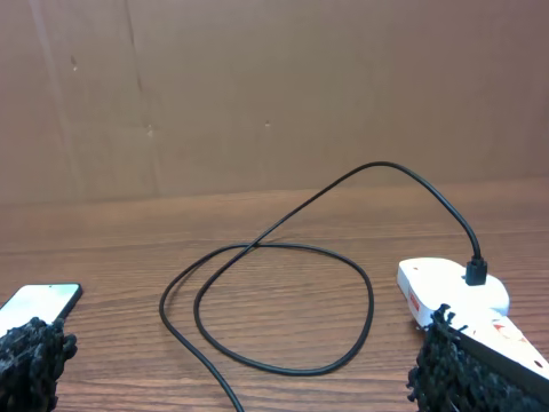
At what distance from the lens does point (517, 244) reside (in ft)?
1.52

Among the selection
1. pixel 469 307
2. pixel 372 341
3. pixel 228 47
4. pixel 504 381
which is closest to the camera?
pixel 504 381

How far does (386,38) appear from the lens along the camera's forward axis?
0.55 m

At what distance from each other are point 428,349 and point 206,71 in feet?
1.79

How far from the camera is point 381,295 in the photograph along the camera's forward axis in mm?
391

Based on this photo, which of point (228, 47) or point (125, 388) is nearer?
point (125, 388)

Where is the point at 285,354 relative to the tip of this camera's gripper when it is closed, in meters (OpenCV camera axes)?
(0.017, 0.095, 0.233)

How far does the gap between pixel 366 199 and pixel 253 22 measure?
316mm

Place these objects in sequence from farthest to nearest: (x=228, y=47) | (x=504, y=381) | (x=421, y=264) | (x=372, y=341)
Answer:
(x=228, y=47)
(x=421, y=264)
(x=372, y=341)
(x=504, y=381)

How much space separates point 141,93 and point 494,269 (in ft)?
1.77

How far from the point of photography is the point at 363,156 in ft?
2.05

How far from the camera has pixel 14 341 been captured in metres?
0.07

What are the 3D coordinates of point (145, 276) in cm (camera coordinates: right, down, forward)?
(-15.7, 8.6, 44.0)

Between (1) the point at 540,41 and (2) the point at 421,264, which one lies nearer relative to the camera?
(2) the point at 421,264

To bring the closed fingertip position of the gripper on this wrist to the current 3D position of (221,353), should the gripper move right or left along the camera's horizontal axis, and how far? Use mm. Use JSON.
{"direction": "left", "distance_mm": 40}

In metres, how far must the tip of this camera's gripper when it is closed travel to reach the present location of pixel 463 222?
0.26

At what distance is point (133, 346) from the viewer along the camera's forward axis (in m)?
0.34

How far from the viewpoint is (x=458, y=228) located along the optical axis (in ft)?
1.65

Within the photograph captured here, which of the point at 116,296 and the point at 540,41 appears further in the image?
the point at 540,41

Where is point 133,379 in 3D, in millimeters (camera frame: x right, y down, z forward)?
(-121, 149, 308)

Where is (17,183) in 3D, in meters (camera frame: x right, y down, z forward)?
(-0.469, -0.041, 0.639)

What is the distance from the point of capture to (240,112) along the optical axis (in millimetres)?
592

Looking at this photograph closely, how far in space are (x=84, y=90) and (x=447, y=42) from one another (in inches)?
22.00

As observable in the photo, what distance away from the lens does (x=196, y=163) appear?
62.7cm

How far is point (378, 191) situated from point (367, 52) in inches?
8.44

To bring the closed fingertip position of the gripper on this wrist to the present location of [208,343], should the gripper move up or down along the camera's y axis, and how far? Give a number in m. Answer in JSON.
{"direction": "down", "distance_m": 0.094}

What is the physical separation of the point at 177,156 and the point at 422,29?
418 millimetres
